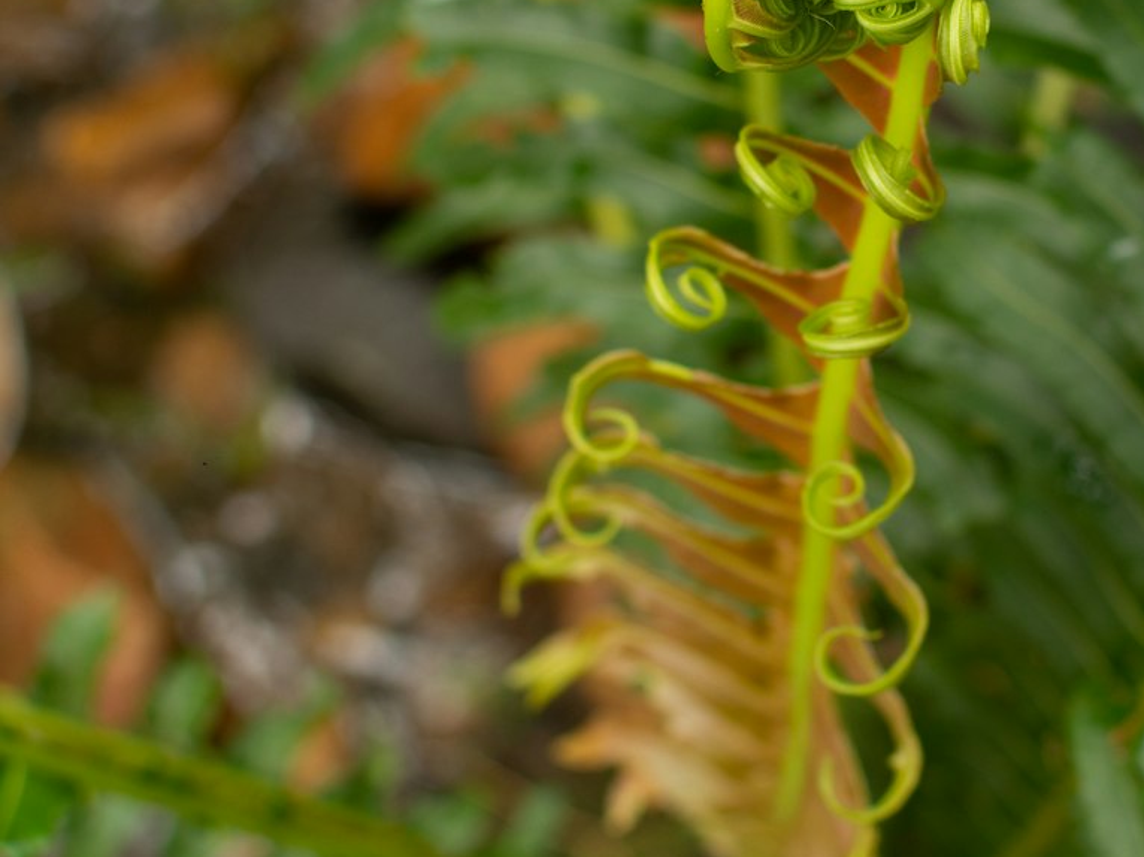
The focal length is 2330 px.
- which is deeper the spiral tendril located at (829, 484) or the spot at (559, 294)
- The spot at (559, 294) is further away.
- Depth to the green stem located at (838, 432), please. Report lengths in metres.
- 0.446 m, roughly.
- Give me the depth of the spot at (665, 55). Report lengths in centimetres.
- The spot at (665, 55) sits about 56.9 cm away.
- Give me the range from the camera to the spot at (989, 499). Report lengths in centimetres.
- I'd say 59.9 cm.
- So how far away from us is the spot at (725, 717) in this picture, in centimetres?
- About 57.5 cm.
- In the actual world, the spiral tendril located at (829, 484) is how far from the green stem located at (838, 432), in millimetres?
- I get 10 mm.
